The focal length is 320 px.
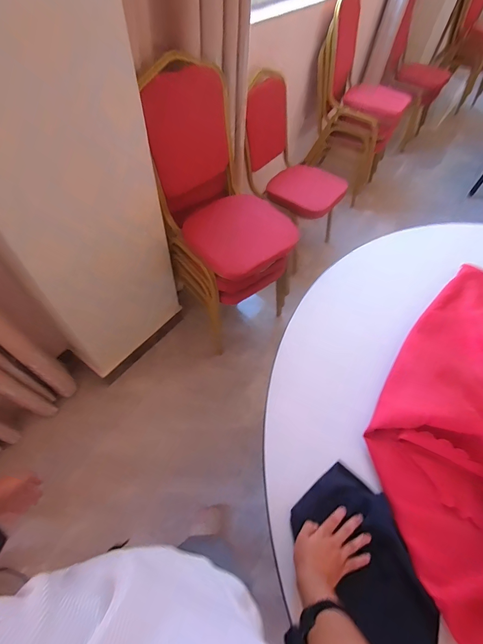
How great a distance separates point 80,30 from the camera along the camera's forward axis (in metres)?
0.735

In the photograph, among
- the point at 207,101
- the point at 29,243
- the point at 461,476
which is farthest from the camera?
the point at 207,101

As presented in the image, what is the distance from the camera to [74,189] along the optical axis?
102.4 centimetres

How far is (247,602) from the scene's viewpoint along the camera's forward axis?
1.535 feet

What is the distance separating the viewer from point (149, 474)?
1.361m

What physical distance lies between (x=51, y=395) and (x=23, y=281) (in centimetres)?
56.8

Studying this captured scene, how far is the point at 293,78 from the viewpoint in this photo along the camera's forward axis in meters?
2.023

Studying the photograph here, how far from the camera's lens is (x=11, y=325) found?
1.217 metres

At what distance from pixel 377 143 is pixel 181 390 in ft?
6.749

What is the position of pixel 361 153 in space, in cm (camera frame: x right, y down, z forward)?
(84.0, -117.6, 221.1)

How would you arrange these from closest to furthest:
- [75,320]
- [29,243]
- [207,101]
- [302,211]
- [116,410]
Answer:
[29,243] < [207,101] < [75,320] < [116,410] < [302,211]

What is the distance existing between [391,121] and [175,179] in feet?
5.281

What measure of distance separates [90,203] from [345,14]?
1.915 meters

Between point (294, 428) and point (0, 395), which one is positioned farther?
point (0, 395)

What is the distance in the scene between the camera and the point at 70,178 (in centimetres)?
99.3

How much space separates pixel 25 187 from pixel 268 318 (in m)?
1.254

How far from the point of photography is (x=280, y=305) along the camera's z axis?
176.7 cm

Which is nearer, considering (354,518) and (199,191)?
(354,518)

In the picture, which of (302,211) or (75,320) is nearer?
(75,320)

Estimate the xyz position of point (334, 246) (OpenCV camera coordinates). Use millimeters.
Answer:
(681, -549, 2316)

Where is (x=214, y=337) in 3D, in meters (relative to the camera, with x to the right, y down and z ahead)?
(-0.153, 0.086, 1.792)

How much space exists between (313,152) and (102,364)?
210.7cm

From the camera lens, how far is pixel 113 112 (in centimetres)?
92.5
